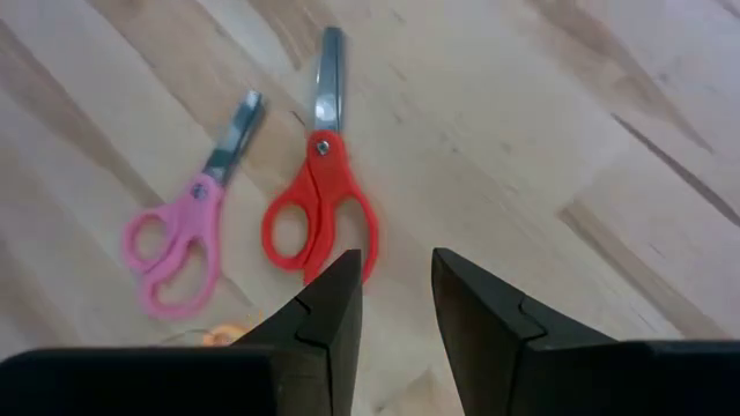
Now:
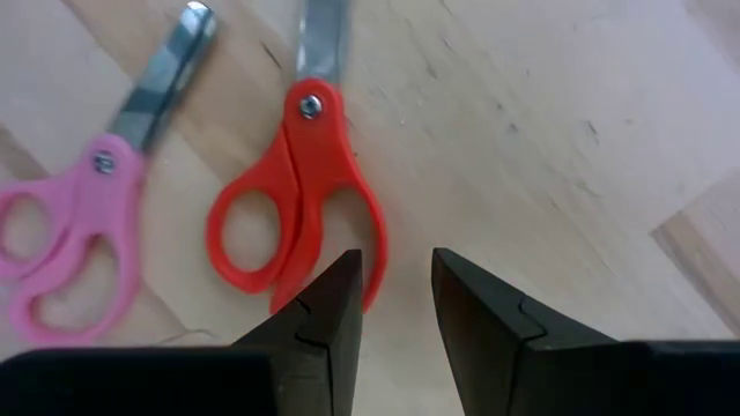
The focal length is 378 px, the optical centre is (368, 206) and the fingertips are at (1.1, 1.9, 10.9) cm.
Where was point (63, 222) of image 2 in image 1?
[173, 233]
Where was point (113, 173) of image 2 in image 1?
[204, 199]
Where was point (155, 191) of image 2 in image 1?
[229, 208]
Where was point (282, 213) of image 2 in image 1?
[309, 217]
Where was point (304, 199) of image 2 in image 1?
[322, 207]
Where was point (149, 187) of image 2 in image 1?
[226, 206]
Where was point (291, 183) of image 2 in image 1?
[314, 197]
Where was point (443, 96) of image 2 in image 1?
[408, 134]
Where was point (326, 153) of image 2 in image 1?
[335, 176]
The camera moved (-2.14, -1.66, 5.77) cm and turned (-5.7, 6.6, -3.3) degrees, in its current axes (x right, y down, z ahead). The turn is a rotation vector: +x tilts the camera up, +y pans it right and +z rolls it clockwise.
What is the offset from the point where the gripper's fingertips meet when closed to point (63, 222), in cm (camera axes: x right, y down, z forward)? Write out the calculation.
Same point in image 1: (173, 233)
Lens distortion: small
Corrected for the turn = (173, 233) rotated by (5.7, -6.6, 3.3) degrees = (114, 183)
Shift in x = 114 − 63 = 51 px
Pixels from centre = 114 − 368 = -254 px
Depth = (focal length × move right − pixels from centre × move ahead) / shift = (378 × (-2.14) − (-254) × 5.77) / 51 = (-808.92 − (-1465.58)) / 51 = 656.66 / 51 = 12.9 cm
Right of the camera = (x − centre x) × depth / focal length = (63 − 368) × 12.9 / 378 = -10.4 cm
Down from the camera = (y − centre y) × depth / focal length = (222 − 206) × 12.9 / 378 = 0.5 cm
Offset = (right, down, depth) − fingertips = (-10.4, 0.5, 12.9) − (1.1, 1.9, 10.9) = (-11.5, -1.4, 2.0) cm
Between the fingers? no
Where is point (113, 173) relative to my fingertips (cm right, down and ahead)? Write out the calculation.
Same point in image 1: (204, 199)
Lens distortion: small
Corrected for the turn = (204, 199) rotated by (5.7, -6.6, 3.3) degrees = (149, 148)
Shift in x = 149 − 113 = 36 px
Pixels from centre = 149 − 368 = -219 px
Depth = (focal length × move right − pixels from centre × move ahead) / shift = (378 × (-2.14) − (-219) × 5.77) / 36 = (-808.92 − (-1263.63)) / 36 = 454.71 / 36 = 12.6 cm
Right of the camera = (x − centre x) × depth / focal length = (113 − 368) × 12.6 / 378 = -8.5 cm
Down from the camera = (y − centre y) × depth / focal length = (173 − 206) × 12.6 / 378 = -1.1 cm
Offset = (right, down, depth) − fingertips = (-8.5, -1.1, 12.6) − (1.1, 1.9, 10.9) = (-9.6, -3.0, 1.7) cm
Between the fingers? no
